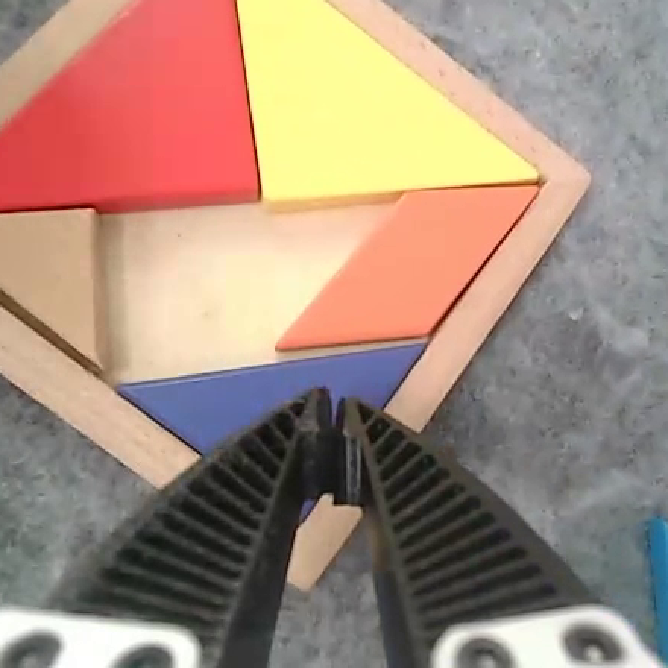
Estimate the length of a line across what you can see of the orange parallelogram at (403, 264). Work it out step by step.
Real span ≈ 2.5 cm
Edges: (368, 235), (451, 305)
Span in pixels = √((451 - 368)² + (305 - 235)²) = 109 px
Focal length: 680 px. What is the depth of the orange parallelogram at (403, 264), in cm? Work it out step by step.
Distance from the camera = focal length × real span / span in pixels = 680 × 2.5 / 109 = 15.6 cm
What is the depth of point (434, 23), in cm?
18.4
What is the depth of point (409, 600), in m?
0.083
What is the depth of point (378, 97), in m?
0.166
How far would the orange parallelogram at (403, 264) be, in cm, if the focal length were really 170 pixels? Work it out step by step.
Distance from the camera = focal length × real span / span in pixels = 170 × 2.5 / 109 = 3.9 cm
